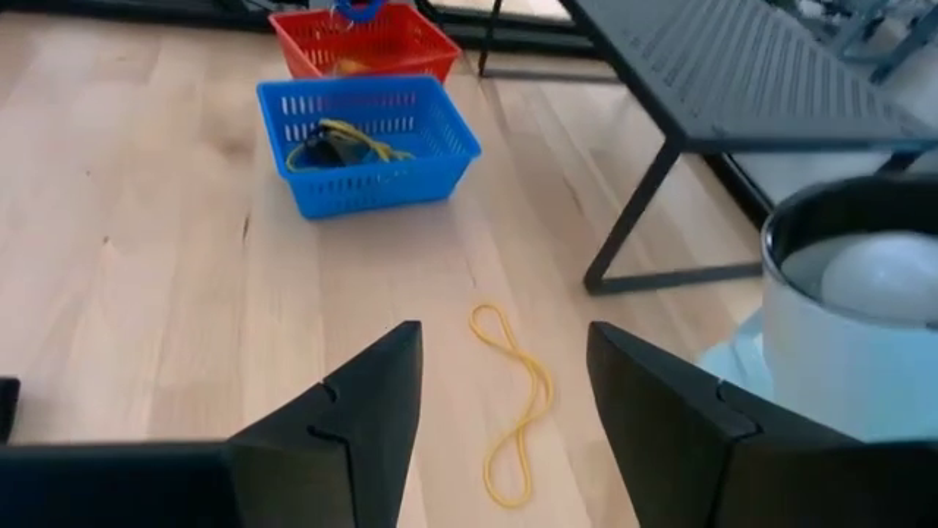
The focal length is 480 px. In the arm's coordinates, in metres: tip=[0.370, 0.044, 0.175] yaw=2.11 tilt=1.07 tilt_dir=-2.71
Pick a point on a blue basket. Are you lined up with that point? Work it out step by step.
Blue basket: at (399, 109)
Spot straight below the gripper: (422, 525)
Error right in the image ≈ -0.046 m
Error up in the image ≈ 0.333 m
Image right, in the arm's axes = (cos(yaw), sin(yaw)) = (cos(2.11), sin(2.11)) = (-0.513, 0.858)
Image up, in the arm's axes = (-sin(yaw), cos(yaw)) = (-0.858, -0.513)
Move = error right × image right + error up × image up = -0.046 × (-0.513, 0.858) + 0.333 × (-0.858, -0.513) = (-0.262, -0.210) m
New position = tip + move = (0.370, 0.044) + (-0.262, -0.210) = (0.108, -0.166) m
Length of the move = √((-0.262)² + (-0.210)²) = 0.336 m
Lined up (within 0.02 m)? 0.336 ≥ 0.02, so no
